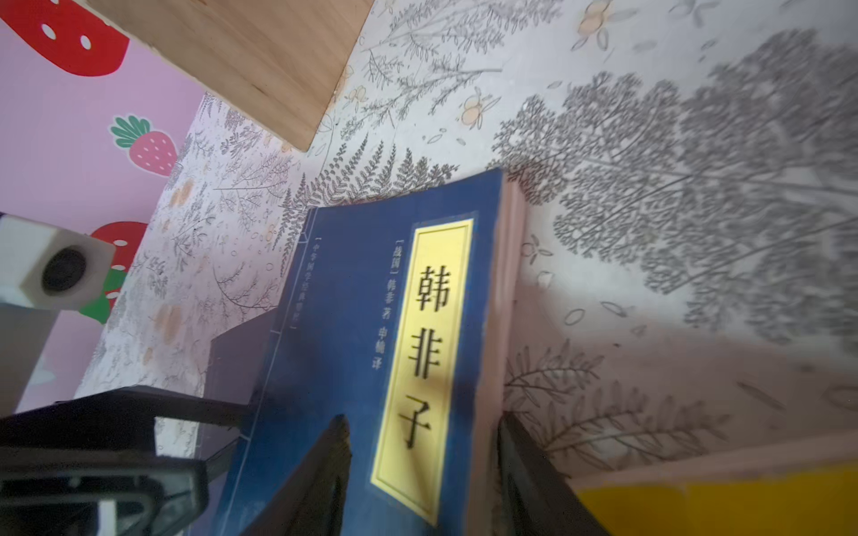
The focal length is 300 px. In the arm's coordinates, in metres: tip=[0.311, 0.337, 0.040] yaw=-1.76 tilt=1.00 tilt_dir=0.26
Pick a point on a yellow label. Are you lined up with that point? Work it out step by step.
Yellow label: at (412, 438)
Going straight down, the gripper lands at: (424, 433)
Gap right in the picture: about -0.005 m
Gap up in the picture: about -0.002 m
Picture right, in the arm's axes = (cos(yaw), sin(yaw)) = (cos(-1.76), sin(-1.76)) = (-0.188, -0.982)
Picture up, in the arm's axes = (-sin(yaw), cos(yaw)) = (0.982, -0.188)
Move = gap right * picture right + gap up * picture up = -0.005 * (-0.188, -0.982) + (-0.002) * (0.982, -0.188) = (-0.001, 0.005) m
Target = tip + move = (0.311, 0.337) + (-0.001, 0.005) = (0.310, 0.342) m
Distance to move = sqrt((-0.001)^2 + 0.005^2) = 0.005 m
Lined up (within 0.02 m)? 0.005 < 0.02, so yes
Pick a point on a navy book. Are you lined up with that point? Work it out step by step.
Navy book: at (391, 328)
Going straight down, the gripper lands at: (424, 433)
Gap right in the picture: about -0.016 m
Gap up in the picture: about 0.032 m
Picture right, in the arm's axes = (cos(yaw), sin(yaw)) = (cos(-1.76), sin(-1.76)) = (-0.188, -0.982)
Picture up, in the arm's axes = (-sin(yaw), cos(yaw)) = (0.982, -0.188)
Move = gap right * picture right + gap up * picture up = -0.016 * (-0.188, -0.982) + 0.032 * (0.982, -0.188) = (0.034, 0.010) m
Target = tip + move = (0.311, 0.337) + (0.034, 0.010) = (0.345, 0.347) m
Distance to move = sqrt(0.034^2 + 0.010^2) = 0.035 m
Lined up (within 0.02 m)? 0.035 >= 0.02, so no
